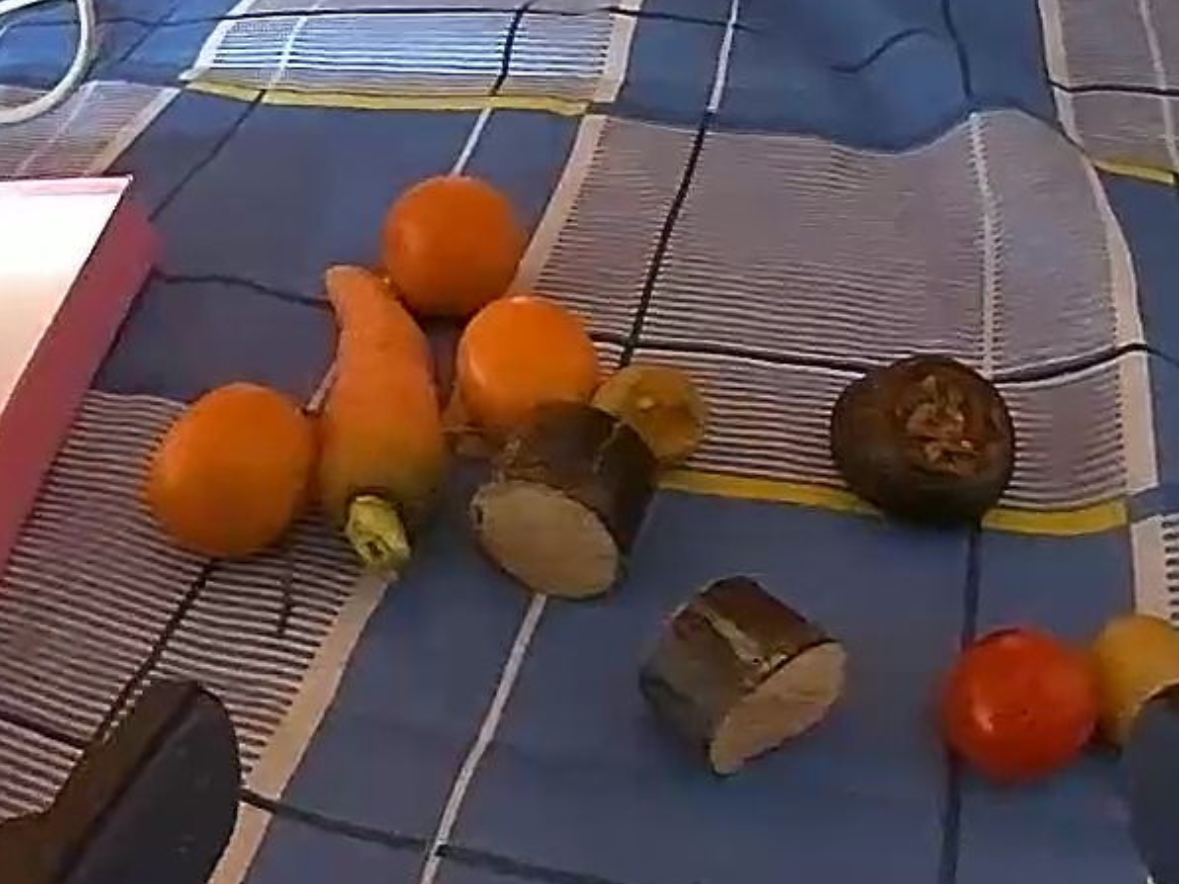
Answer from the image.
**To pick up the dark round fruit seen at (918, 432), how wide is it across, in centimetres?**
4.2 centimetres wide.

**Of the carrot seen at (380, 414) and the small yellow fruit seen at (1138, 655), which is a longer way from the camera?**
The carrot is farther.

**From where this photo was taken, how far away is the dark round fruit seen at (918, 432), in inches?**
It's 10.6 inches away.

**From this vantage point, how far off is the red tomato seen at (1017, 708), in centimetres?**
The camera is 21.4 centimetres from the red tomato seen at (1017, 708).

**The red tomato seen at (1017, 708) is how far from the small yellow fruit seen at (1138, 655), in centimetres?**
Estimated: 2.8 centimetres.

